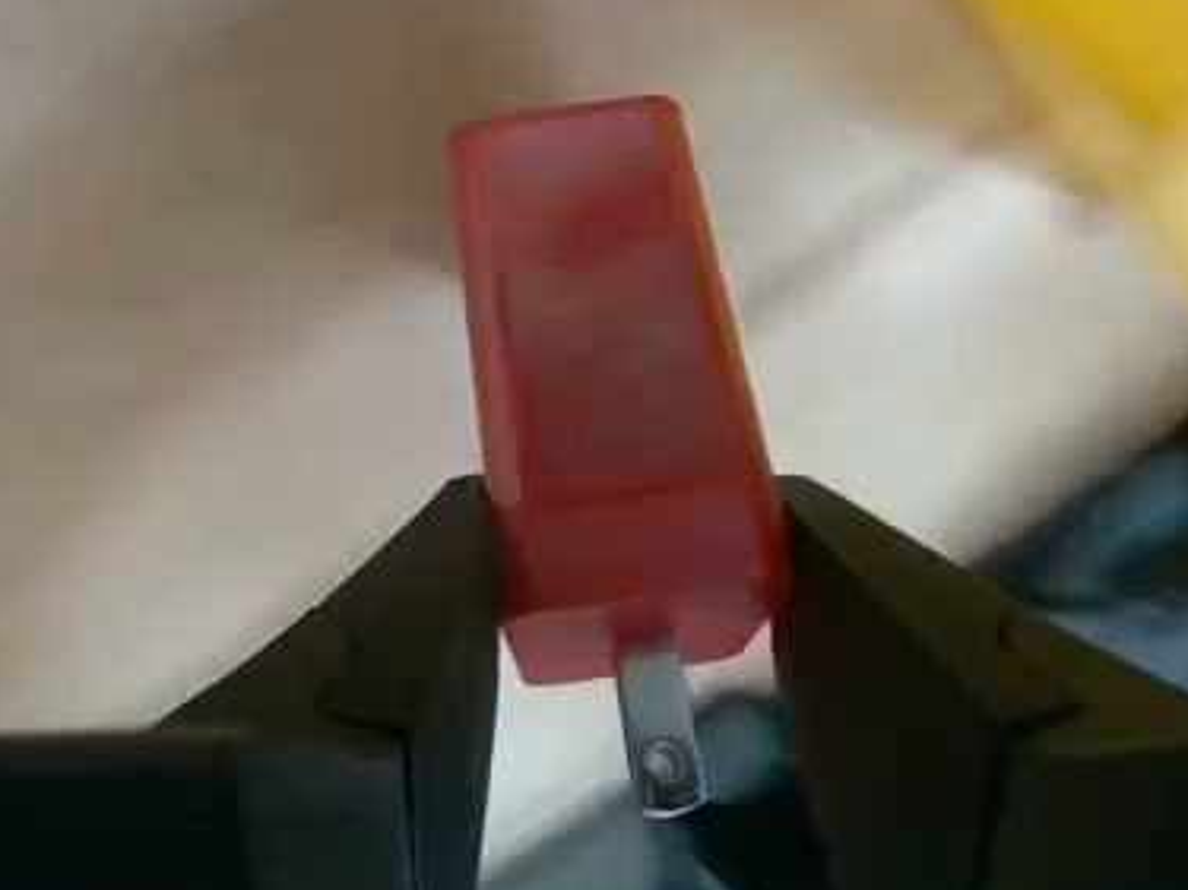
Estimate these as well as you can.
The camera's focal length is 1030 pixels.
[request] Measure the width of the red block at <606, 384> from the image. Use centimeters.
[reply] 2.5 cm
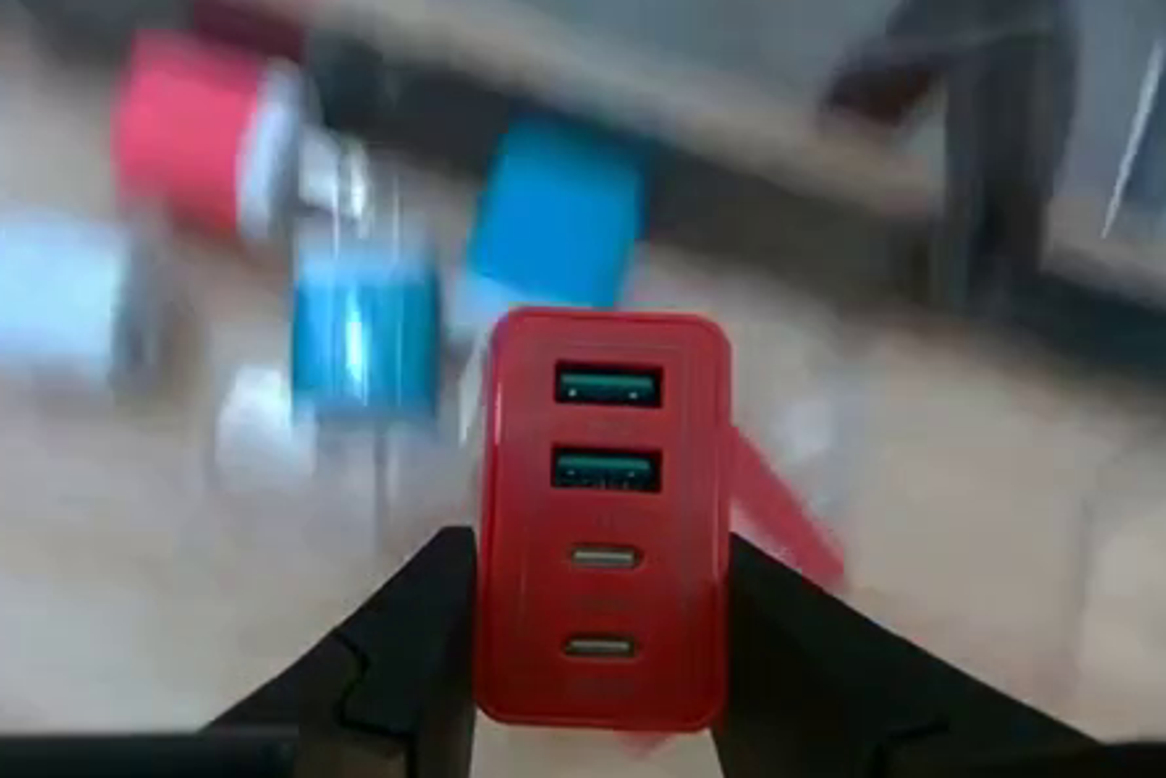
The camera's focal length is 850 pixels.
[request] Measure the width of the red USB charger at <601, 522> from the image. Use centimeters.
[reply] 2.6 cm
